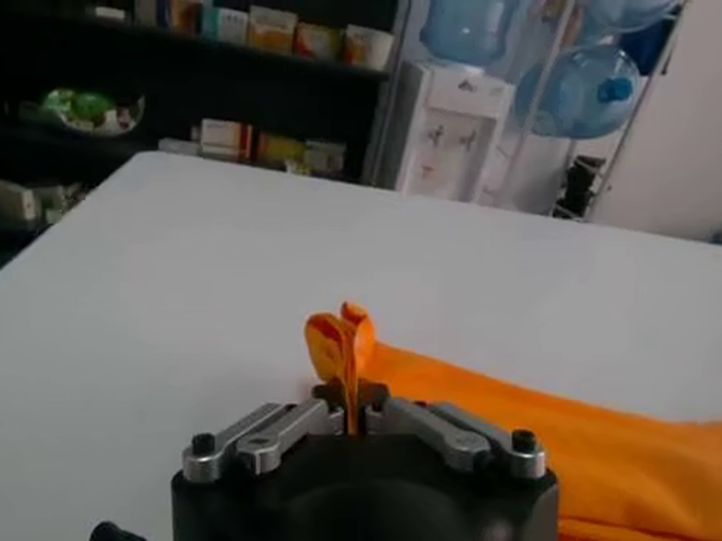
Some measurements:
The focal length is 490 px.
Query: From the camera, how far is the spot at x=216, y=140?
Result: 5.5 feet
Query: Of the spot at x=378, y=302 and the spot at x=483, y=52, is the latter farther from the camera?
Result: yes
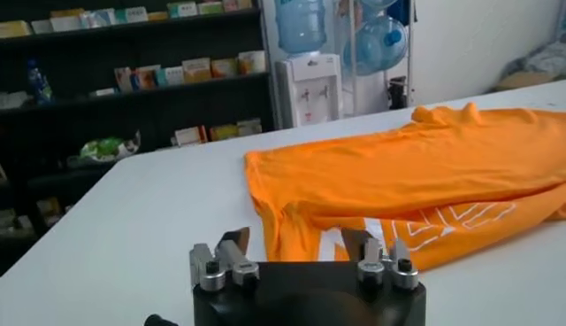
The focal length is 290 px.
Query: From the camera, how far is the spot at x=350, y=49?
Result: 5.2 feet
Query: Of the spot at x=4, y=238 and the spot at x=264, y=136, is the latter farther from the camera?
Result: no
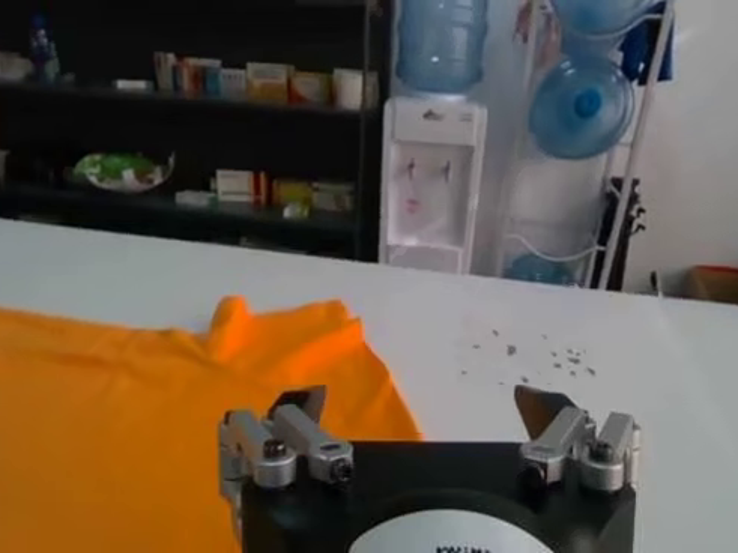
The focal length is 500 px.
Query: From the camera, how far is the spot at x=36, y=110?
Result: 6.7 feet
Query: Of the spot at x=242, y=154 and the spot at x=148, y=274, is the latter farther from the camera?
Result: no
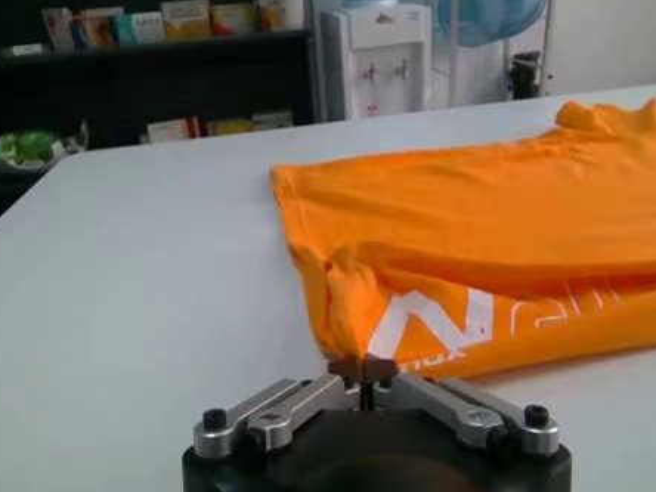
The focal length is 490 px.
Query: From the camera, how far is the spot at x=71, y=347?
Result: 0.9 feet
Query: Of the spot at x=557, y=12 and the spot at x=237, y=401, is the latter farther from the camera?
Result: no
